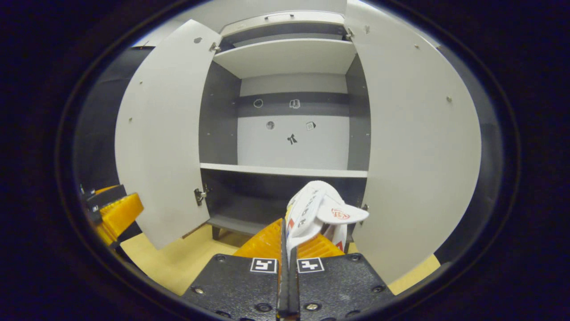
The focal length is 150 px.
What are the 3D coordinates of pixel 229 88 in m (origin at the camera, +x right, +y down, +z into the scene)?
(-0.242, -0.361, 0.495)

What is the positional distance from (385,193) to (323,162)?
39.0 centimetres

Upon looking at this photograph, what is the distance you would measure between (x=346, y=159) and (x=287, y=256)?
549 mm

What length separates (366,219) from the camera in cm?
24.7

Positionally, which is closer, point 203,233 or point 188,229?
point 188,229

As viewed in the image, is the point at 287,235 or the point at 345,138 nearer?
the point at 287,235

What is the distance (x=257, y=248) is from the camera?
0.088m

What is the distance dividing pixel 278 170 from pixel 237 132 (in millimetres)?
414

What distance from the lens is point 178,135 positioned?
0.270 meters

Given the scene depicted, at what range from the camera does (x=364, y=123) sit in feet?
1.097

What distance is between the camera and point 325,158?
57.6 cm

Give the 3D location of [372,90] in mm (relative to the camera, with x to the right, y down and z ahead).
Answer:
(193, -186, 237)

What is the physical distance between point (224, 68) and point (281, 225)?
643 mm

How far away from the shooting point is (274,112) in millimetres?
581

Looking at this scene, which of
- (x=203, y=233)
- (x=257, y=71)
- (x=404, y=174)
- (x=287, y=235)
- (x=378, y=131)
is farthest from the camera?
(x=257, y=71)

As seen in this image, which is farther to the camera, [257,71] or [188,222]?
[257,71]

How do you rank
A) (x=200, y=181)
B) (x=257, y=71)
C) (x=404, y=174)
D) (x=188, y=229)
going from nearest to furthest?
(x=404, y=174), (x=188, y=229), (x=200, y=181), (x=257, y=71)

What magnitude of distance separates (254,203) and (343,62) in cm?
71.0

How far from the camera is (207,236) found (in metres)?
0.411

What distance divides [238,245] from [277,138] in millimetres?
501

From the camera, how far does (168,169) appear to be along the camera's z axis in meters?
0.241

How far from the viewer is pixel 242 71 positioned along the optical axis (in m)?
0.491

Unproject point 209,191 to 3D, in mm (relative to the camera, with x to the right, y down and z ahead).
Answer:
(-244, 101, 398)
